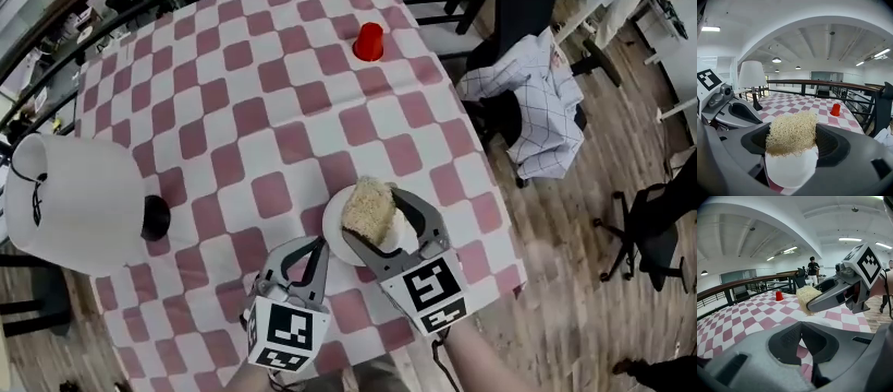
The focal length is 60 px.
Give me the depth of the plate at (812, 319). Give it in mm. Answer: 254
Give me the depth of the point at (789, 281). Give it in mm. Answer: 1533
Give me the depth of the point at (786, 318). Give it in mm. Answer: 290
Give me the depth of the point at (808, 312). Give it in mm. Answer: 127
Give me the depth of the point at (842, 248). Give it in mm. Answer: 2678
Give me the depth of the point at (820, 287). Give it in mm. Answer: 186
